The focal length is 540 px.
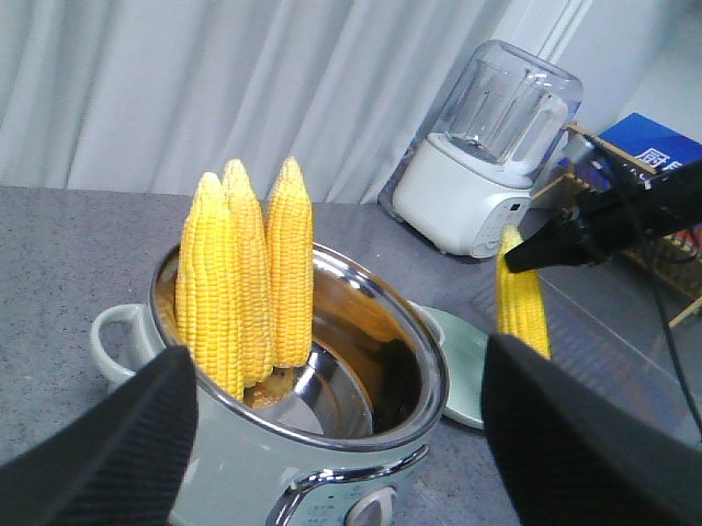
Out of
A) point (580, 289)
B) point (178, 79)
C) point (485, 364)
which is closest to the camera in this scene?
point (485, 364)

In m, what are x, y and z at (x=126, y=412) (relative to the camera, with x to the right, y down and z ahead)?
(-0.033, 0.027, 0.086)

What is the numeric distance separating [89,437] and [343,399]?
439 millimetres

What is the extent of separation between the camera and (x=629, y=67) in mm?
1345

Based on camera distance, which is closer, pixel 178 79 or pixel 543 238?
pixel 543 238

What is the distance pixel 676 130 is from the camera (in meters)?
1.403

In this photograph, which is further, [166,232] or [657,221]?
[166,232]

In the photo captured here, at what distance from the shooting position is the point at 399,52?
34.32 inches

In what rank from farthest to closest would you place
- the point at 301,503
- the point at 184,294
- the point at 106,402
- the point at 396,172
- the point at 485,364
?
the point at 396,172
the point at 184,294
the point at 301,503
the point at 485,364
the point at 106,402

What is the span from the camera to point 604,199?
1.746 ft

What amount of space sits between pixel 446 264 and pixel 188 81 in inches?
21.78

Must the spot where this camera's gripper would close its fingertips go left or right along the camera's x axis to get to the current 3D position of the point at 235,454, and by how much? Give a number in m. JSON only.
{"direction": "left", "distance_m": 0.061}

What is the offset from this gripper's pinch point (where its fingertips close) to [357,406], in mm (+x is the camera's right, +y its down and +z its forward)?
(16, 120, 370)

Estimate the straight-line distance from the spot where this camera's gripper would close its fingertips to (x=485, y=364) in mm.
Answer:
33

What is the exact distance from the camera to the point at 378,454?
0.343 m

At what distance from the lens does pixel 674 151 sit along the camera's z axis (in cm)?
136.3

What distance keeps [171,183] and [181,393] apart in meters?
0.710

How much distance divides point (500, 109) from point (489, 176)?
0.421ft

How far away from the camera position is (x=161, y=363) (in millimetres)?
102

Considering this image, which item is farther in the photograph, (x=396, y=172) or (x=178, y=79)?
(x=396, y=172)

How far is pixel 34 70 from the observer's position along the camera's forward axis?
564mm

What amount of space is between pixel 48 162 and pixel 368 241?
0.501 meters

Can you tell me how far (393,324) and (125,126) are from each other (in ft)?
1.370

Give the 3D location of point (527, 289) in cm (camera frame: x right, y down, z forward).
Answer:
(20.3, 5.3, 58.6)

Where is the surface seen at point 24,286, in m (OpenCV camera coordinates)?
(-0.302, 0.045, 0.528)

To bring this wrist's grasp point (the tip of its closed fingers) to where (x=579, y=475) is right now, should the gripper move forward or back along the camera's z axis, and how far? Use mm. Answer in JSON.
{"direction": "back", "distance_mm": 40}

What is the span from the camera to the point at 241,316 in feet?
1.337
